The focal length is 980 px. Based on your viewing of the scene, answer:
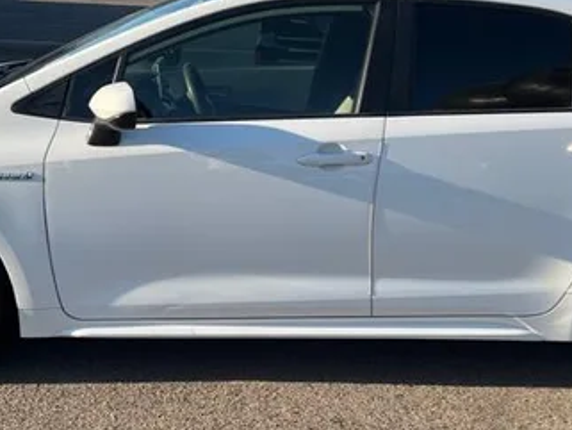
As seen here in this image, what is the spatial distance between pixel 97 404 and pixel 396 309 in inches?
47.2

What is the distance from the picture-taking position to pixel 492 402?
3909 mm

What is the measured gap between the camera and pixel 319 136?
3.68 m

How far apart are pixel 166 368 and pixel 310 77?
134 centimetres

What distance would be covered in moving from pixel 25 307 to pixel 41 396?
13.8 inches

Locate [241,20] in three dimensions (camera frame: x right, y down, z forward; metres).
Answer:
(-0.18, -0.77, 3.84)

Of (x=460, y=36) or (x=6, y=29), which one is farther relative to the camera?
(x=6, y=29)

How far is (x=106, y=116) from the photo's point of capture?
3.55 metres

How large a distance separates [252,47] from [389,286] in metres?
1.11

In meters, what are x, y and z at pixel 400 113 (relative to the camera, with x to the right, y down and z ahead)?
(0.44, -0.39, 3.75)

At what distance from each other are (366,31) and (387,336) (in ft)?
3.95

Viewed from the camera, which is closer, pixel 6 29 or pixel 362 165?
pixel 362 165

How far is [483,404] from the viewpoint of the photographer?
389 centimetres

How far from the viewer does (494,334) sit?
3.91m

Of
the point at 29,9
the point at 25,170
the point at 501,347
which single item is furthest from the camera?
the point at 29,9

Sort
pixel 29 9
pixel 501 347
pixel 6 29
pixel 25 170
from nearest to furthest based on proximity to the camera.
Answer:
pixel 25 170 < pixel 501 347 < pixel 6 29 < pixel 29 9

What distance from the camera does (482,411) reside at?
3.83 metres

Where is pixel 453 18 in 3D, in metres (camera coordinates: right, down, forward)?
(0.66, -0.78, 3.84)

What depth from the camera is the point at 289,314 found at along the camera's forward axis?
3.85 meters

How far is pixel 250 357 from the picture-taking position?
424 centimetres

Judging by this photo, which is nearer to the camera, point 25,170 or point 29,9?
point 25,170

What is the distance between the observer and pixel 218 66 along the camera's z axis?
12.9 feet

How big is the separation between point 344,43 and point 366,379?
1.37 meters
